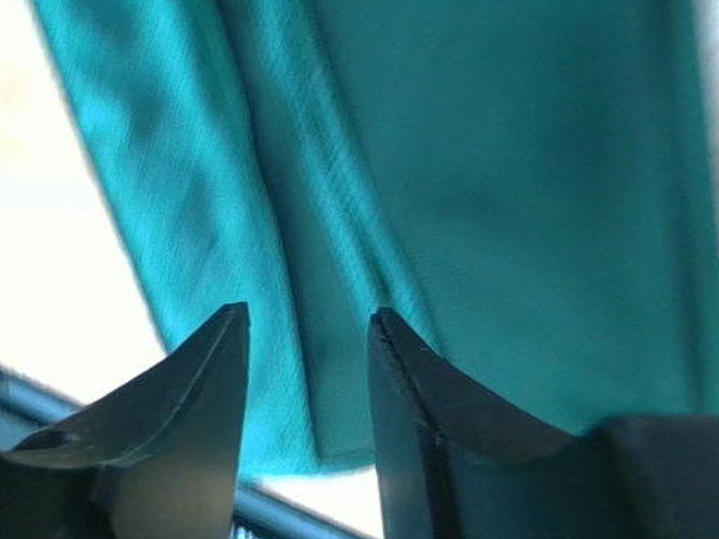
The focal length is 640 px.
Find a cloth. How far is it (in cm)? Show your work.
Position in the image: (382, 72)
Edge pixels: (104, 188), (701, 112)
Apparent size = sqrt((701 - 104)^2 + (188 - 112)^2) = 602 px
Physical size ≈ 15.9 cm
Depth = focal length * physical size / apparent size = 640 * 15.9 / 602 = 16.9 cm
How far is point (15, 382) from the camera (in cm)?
33.2
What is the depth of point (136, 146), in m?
0.187
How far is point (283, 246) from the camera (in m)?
0.199
